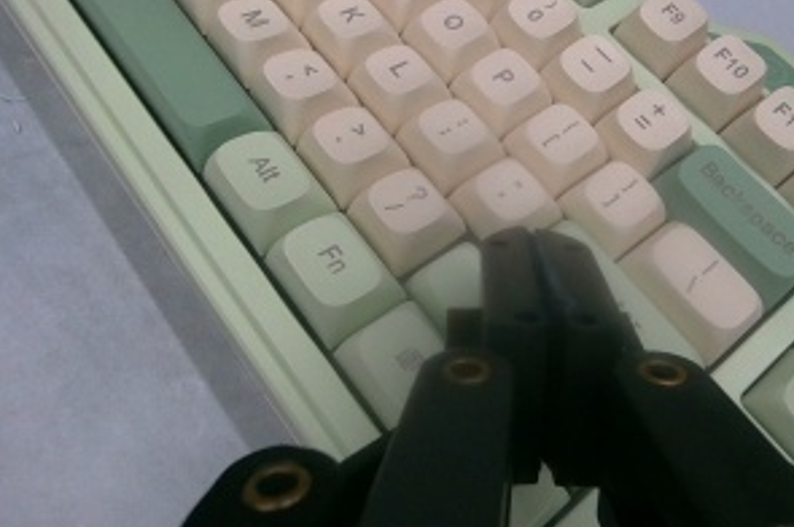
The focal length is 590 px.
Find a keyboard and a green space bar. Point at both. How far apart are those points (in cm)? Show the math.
Keyboard: at (356, 100), depth ≈ 12.7 cm
Green space bar: at (205, 111), depth ≈ 11.7 cm
Offset in the image plane ≈ 2.8 cm
Depth offset = 12.7 - 11.7 = 1.0 cm
Distance = √(offset in the image plane² + depth offset²) = √(2.8² + 1.0²) = 3.0 cm
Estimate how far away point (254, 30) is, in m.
0.127
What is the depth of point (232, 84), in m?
0.121
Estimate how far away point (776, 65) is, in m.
0.150
